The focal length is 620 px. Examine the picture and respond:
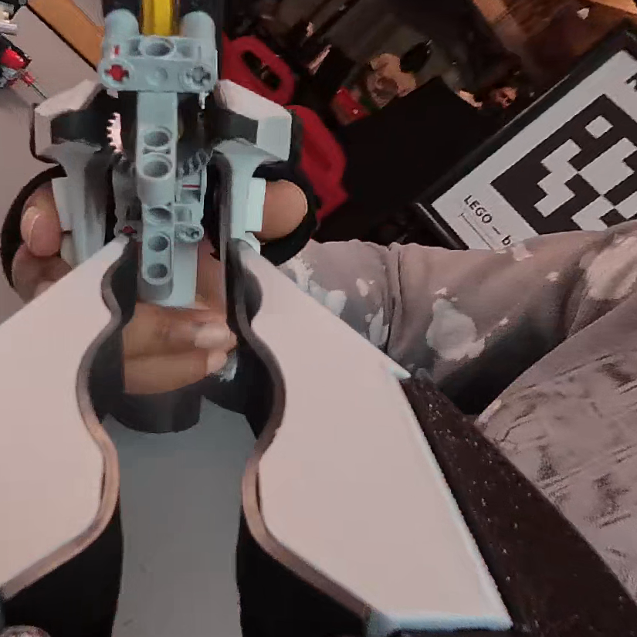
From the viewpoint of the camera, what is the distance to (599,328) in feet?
1.22

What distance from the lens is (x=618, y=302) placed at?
1.254 feet

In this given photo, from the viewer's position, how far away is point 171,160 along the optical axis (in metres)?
0.13

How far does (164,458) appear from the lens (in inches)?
11.53

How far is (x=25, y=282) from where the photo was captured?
20.2 centimetres

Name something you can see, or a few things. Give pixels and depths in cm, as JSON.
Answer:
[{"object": "assembly", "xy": [164, 180], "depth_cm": 12.7}]
